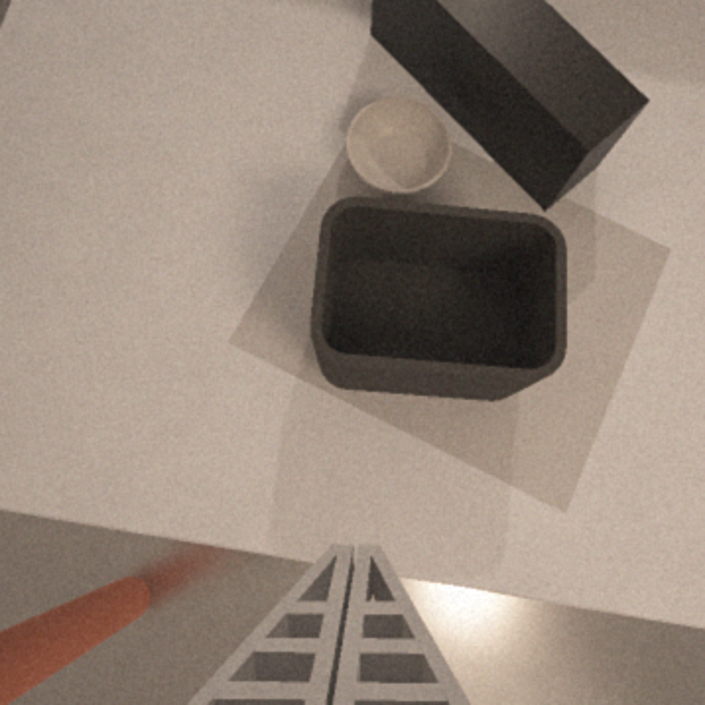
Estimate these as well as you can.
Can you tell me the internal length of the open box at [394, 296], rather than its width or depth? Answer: 5.4 in.
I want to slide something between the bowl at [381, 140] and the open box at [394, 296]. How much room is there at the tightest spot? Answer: 1.7 in.
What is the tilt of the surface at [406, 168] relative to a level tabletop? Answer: 0 deg.
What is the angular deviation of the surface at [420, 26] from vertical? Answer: 0 deg.
